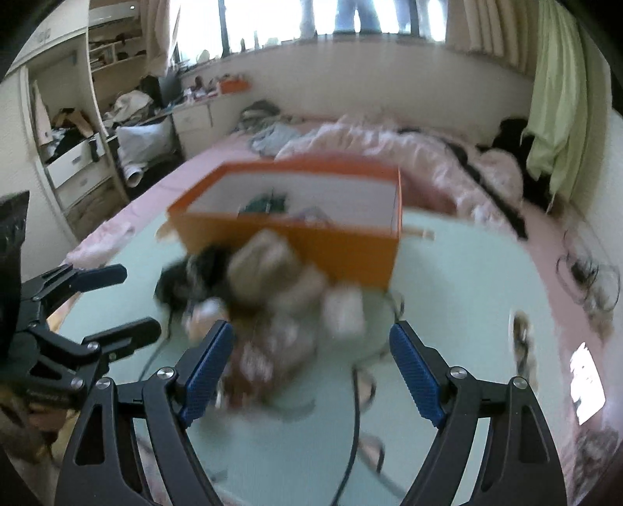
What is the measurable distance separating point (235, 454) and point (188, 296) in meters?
0.131

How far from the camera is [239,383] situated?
136 millimetres

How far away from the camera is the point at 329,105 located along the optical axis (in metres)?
1.215

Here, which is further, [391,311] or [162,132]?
[162,132]

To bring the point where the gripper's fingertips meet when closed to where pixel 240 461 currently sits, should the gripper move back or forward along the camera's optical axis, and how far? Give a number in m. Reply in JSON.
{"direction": "back", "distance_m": 0.018}

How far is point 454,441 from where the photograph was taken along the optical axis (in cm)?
3.9

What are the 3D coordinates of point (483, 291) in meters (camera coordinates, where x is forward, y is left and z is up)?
(0.193, -0.175, -0.031)

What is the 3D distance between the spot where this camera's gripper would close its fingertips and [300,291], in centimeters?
5.5

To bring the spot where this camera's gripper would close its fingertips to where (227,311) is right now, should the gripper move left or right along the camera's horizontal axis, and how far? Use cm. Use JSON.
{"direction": "left", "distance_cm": 6.5}

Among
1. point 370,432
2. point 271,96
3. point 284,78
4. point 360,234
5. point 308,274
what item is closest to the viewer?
point 370,432

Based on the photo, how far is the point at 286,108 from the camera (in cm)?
132.5

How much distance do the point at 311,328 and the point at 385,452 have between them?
11.2 cm

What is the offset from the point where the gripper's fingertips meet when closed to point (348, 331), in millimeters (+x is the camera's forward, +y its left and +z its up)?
(28, -26, -11)

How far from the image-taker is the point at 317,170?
271mm

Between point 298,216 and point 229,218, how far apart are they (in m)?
0.108

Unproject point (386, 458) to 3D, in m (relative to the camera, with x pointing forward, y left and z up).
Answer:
(0.107, -0.049, -0.126)

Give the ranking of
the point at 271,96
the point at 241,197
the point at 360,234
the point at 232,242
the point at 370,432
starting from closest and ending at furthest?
the point at 370,432
the point at 360,234
the point at 232,242
the point at 241,197
the point at 271,96

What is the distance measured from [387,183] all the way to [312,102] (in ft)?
4.352

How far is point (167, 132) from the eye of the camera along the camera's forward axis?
4.209ft

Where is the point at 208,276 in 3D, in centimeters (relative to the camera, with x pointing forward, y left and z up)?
(19.1, 8.5, -1.3)

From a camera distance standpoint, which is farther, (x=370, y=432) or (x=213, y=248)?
(x=213, y=248)

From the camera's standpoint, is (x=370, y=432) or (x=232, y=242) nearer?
(x=370, y=432)

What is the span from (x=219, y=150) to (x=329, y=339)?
49.87 inches

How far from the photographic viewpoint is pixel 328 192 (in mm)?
283

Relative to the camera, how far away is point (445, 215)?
0.361 meters

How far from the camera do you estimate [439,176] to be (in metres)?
0.483

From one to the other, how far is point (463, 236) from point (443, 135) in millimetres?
953
